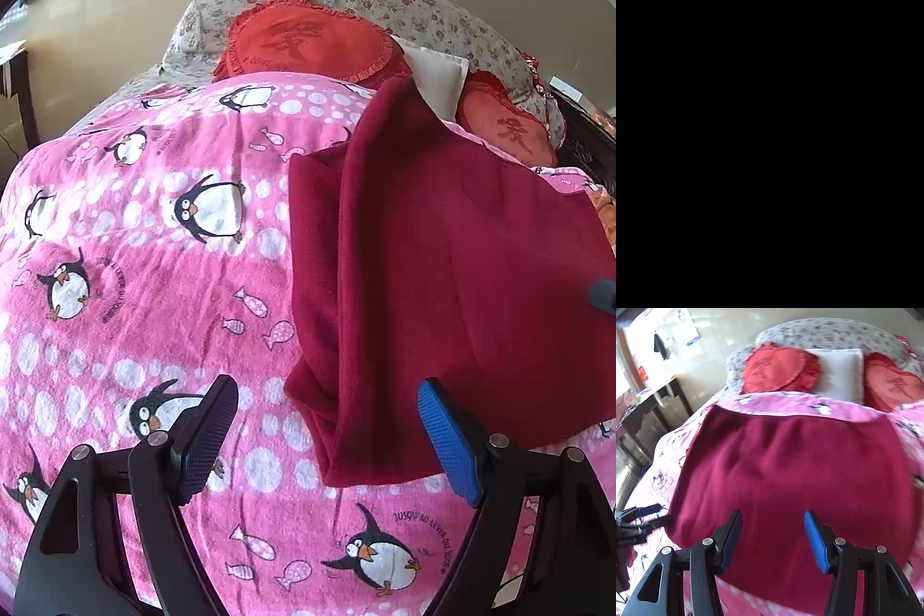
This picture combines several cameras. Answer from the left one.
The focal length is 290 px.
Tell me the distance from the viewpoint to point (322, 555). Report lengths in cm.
about 11 cm
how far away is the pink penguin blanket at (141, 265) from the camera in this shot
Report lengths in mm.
about 167 mm
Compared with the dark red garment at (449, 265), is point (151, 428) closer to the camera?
yes
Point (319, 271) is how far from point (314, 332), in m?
about 0.03 m
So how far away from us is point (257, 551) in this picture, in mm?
about 109 mm
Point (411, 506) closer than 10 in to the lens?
yes
